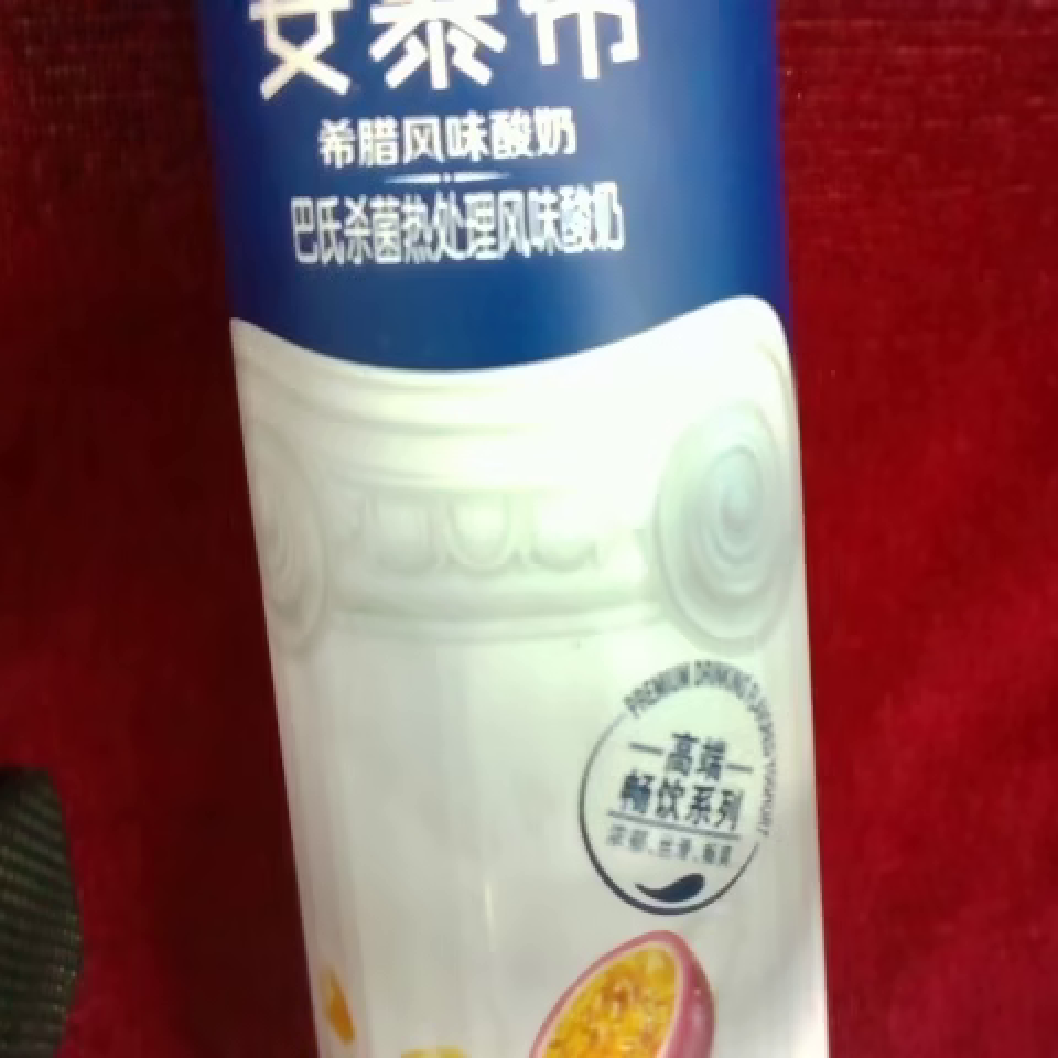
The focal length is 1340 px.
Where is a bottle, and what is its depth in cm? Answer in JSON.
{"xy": [501, 210], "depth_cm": 9.3}
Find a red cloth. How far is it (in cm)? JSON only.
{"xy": [1034, 188], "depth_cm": 14.7}
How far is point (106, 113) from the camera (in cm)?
12.9
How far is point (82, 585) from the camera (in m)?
0.139
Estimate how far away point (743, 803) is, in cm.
11.1
